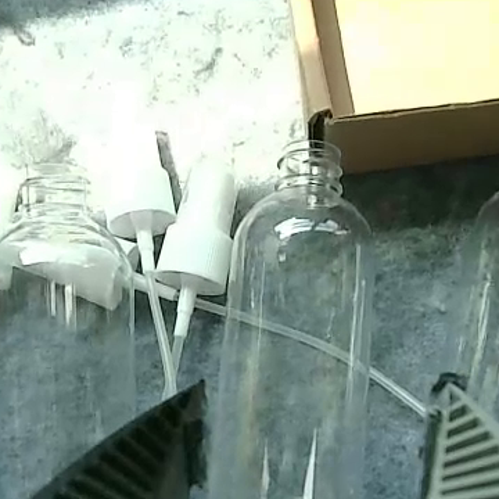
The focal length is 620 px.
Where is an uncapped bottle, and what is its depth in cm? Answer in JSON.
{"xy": [290, 300], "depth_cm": 20.5}
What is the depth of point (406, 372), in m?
0.20
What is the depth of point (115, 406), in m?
0.21
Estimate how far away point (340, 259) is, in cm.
20.5
